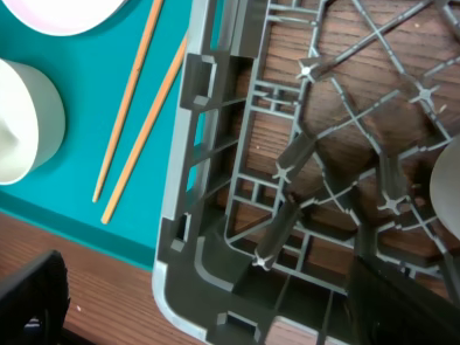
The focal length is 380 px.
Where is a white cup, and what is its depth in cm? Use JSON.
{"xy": [12, 140], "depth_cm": 39.1}
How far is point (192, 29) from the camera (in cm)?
19.1
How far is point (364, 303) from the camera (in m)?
0.09
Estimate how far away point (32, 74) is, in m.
0.35
